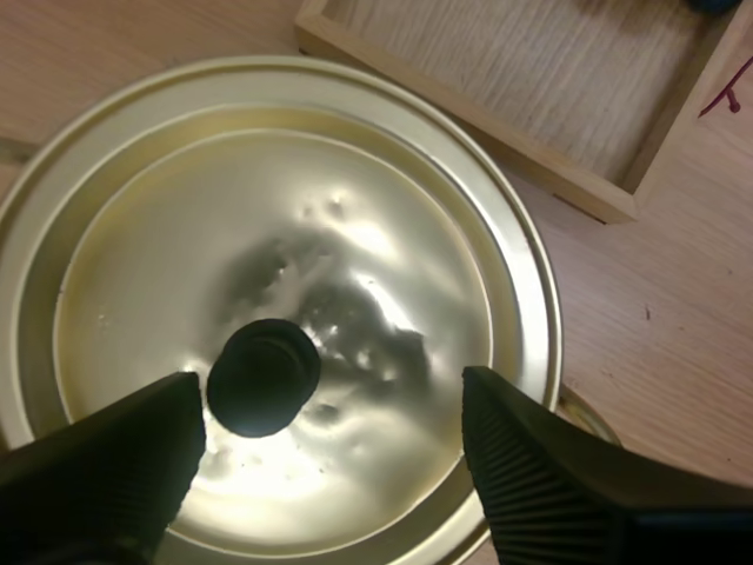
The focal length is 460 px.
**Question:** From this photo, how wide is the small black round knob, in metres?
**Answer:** It measures about 0.023 metres.

